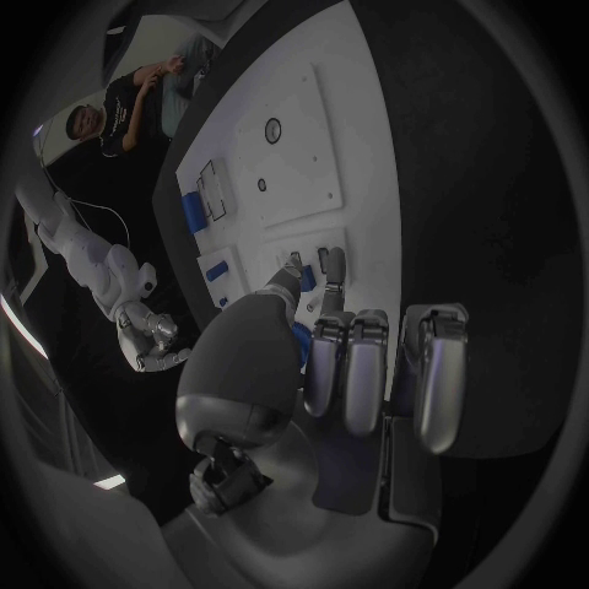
Please tell me the depth of the spot at (341, 217) as seen from the camera.
Answer: About 5.8 inches.
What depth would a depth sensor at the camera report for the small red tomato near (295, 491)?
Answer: Small red tomato not visible.
Point to any board.
Answer: (307, 149)
